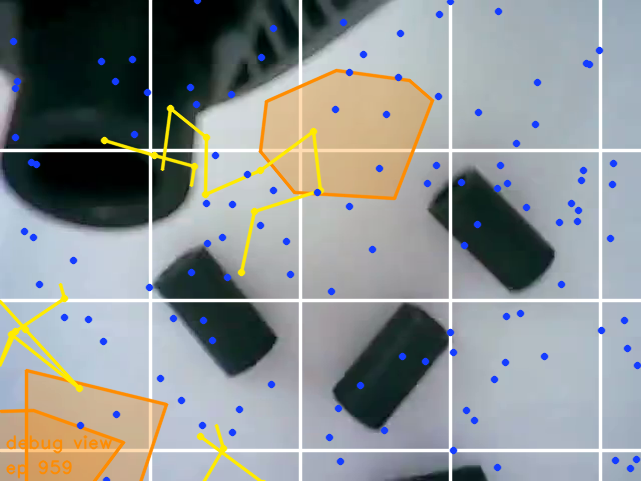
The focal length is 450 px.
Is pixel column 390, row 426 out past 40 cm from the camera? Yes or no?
no
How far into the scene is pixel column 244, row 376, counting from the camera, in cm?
27.3 cm
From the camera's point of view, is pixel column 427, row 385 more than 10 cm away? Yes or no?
yes
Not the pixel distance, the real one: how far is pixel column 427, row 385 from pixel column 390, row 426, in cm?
3.3 cm
